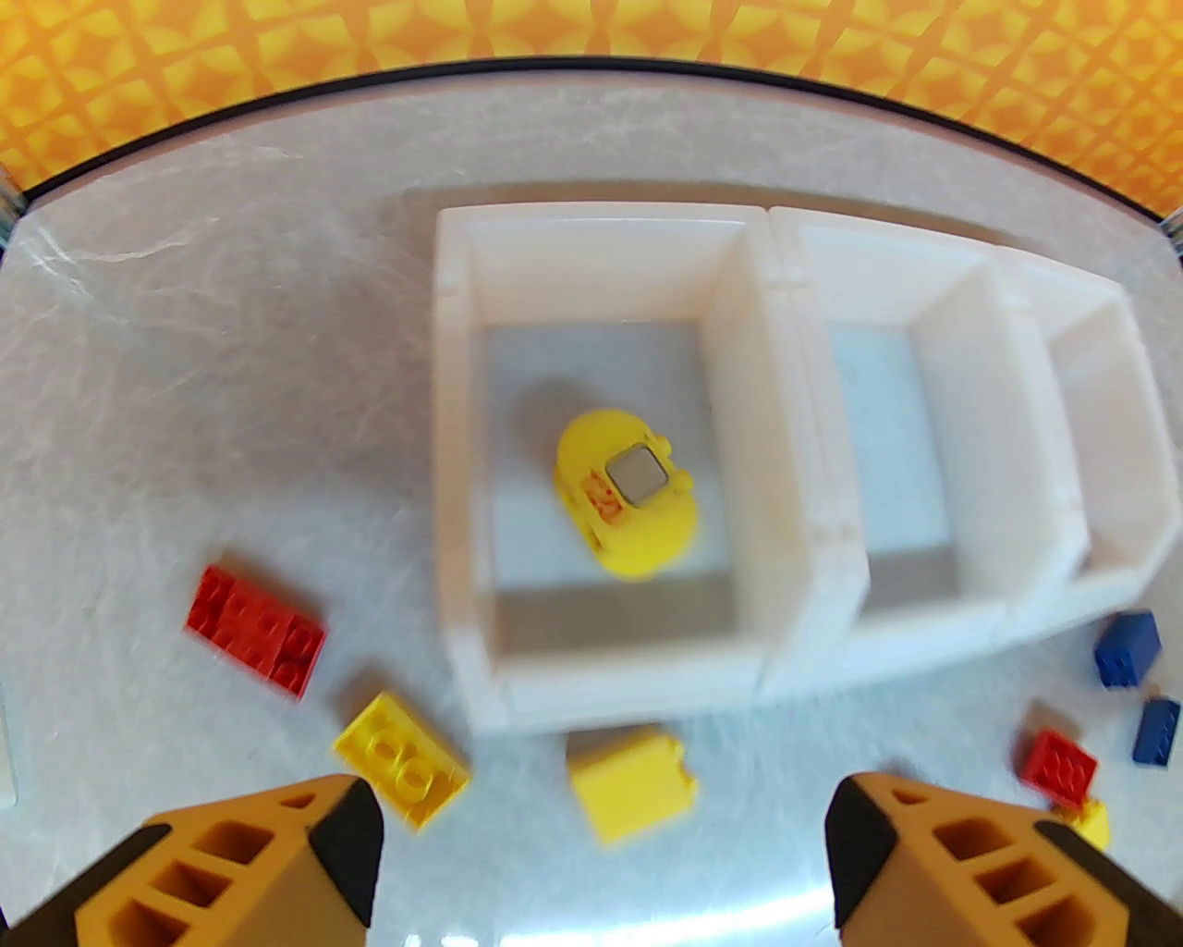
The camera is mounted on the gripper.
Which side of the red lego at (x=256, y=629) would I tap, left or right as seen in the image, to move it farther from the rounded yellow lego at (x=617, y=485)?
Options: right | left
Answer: right
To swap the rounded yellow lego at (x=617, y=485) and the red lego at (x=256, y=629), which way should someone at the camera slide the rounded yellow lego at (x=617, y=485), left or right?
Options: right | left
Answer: left
